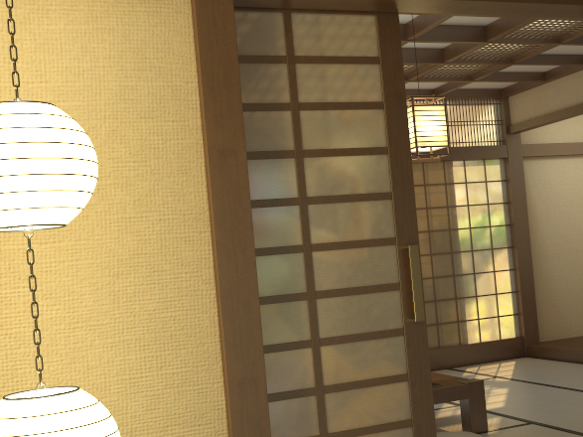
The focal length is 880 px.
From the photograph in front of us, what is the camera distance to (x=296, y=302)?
10.9 feet

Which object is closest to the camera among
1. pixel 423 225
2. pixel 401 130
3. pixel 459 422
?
pixel 401 130

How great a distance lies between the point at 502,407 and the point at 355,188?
386cm

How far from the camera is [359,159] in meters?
3.45

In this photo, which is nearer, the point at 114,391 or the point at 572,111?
the point at 114,391

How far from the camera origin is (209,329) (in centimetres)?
307

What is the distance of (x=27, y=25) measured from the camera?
9.72ft

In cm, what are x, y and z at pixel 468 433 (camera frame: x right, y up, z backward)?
(112, -136, -547)

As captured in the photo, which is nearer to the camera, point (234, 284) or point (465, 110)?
point (234, 284)

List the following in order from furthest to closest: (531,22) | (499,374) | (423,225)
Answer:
(423,225), (499,374), (531,22)

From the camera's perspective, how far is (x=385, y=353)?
11.2 ft

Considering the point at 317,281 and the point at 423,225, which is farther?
the point at 423,225

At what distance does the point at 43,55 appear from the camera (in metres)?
2.97

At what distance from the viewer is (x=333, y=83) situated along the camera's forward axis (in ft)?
11.3

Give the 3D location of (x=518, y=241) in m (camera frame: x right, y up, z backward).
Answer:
(2.52, -0.26, -9.61)

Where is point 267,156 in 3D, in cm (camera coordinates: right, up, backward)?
(-9, 23, -332)

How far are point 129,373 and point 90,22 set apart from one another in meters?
1.18

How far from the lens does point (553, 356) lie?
29.8ft

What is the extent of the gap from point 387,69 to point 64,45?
4.08ft

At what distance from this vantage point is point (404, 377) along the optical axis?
11.3 feet

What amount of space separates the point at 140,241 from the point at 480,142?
23.5 ft

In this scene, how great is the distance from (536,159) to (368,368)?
23.1 feet

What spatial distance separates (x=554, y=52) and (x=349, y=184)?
5.29 m
